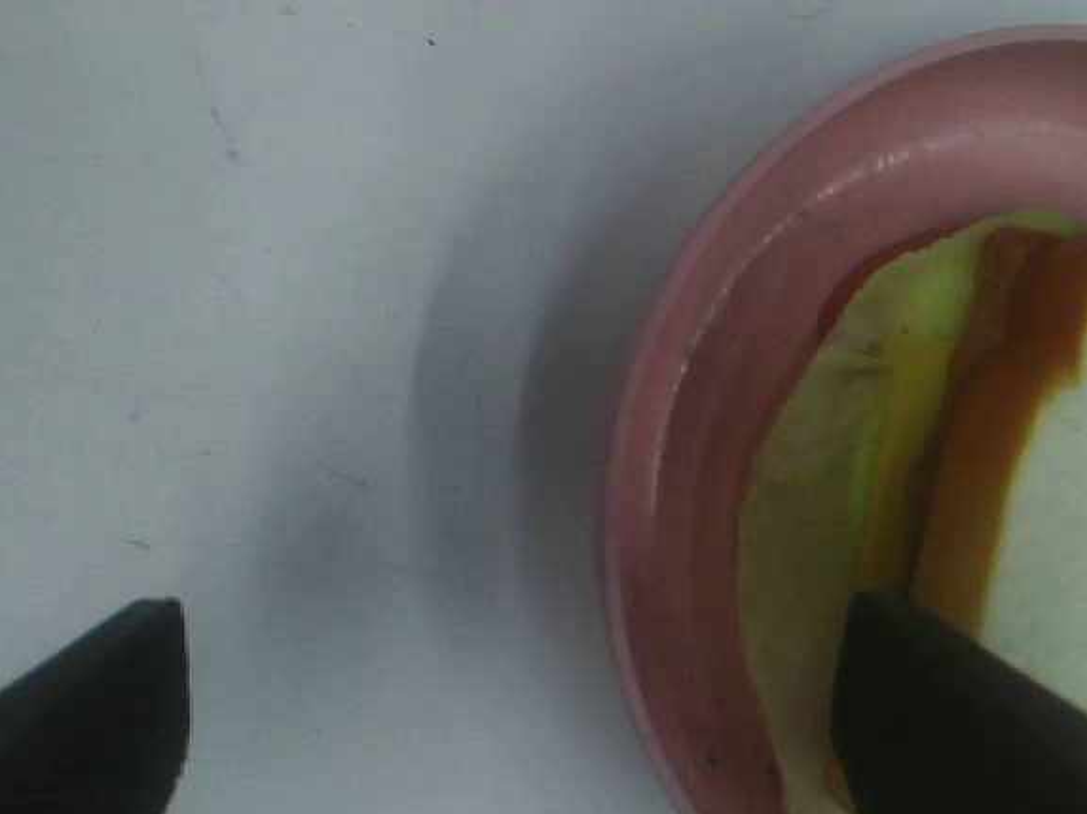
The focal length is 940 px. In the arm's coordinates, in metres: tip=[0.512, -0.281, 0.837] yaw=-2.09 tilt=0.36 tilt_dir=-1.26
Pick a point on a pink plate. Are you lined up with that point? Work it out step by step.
Pink plate: pixel (683, 513)
Where the gripper would land: (412, 529)
Offset right in the picture ≈ 0.058 m
Offset up in the picture ≈ 0.002 m
Picture right, in the arm's axes = (cos(yaw), sin(yaw)) = (cos(-2.09), sin(-2.09)) = (-0.496, -0.868)
Picture up, in the arm's axes = (-sin(yaw), cos(yaw)) = (0.868, -0.496)
Move = offset right × picture right + offset up × picture up = 0.058 × (-0.496, -0.868) + 0.002 × (0.868, -0.496) = (-0.027, -0.051) m
New position = tip + move = (0.512, -0.281) + (-0.027, -0.051) = (0.485, -0.332) m
Length of the move = √((-0.027)² + (-0.051)²) = 0.058 m
Lined up (within 0.02 m)? 0.058 ≥ 0.02, so no
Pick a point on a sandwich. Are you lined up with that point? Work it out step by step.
Sandwich: pixel (972, 549)
Where the gripper would land: (412, 529)
Offset right in the picture ≈ 0.094 m
Offset up in the picture ≈ 0.002 m
Picture right, in the arm's axes = (cos(yaw), sin(yaw)) = (cos(-2.09), sin(-2.09)) = (-0.496, -0.868)
Picture up, in the arm's axes = (-sin(yaw), cos(yaw)) = (0.868, -0.496)
Move = offset right × picture right + offset up × picture up = 0.094 × (-0.496, -0.868) + 0.002 × (0.868, -0.496) = (-0.045, -0.083) m
New position = tip + move = (0.512, -0.281) + (-0.045, -0.083) = (0.467, -0.364) m
Length of the move = √((-0.045)² + (-0.083)²) = 0.094 m
Lined up (within 0.02 m)? 0.094 ≥ 0.02, so no
